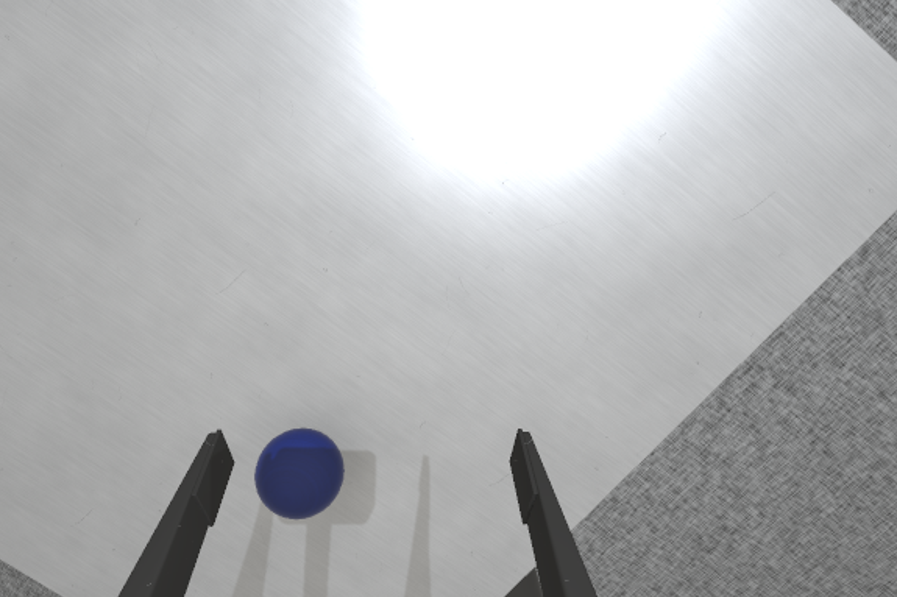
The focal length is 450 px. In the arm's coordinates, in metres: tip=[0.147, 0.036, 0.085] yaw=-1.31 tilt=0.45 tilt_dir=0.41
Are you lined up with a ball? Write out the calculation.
Ball: at (298, 473)
Spot straight below the gripper: (405, 328)
Error right in the picture: about -0.060 m
Error up in the picture: about -0.076 m
Picture right, in the arm's axes = (cos(yaw), sin(yaw)) = (cos(-1.31), sin(-1.31)) = (0.258, -0.966)
Picture up, in the arm's axes = (-sin(yaw), cos(yaw)) = (0.966, 0.258)
Move = error right * picture right + error up * picture up = -0.060 * (0.258, -0.966) + (-0.076) * (0.966, 0.258) = (-0.089, 0.038) m
Target = tip + move = (0.147, 0.036) + (-0.089, 0.038) = (0.058, 0.074) m
Length of the move = sqrt((-0.089)^2 + 0.038^2) = 0.097 m
Lined up (within 0.02 m)? 0.097 >= 0.02, so no
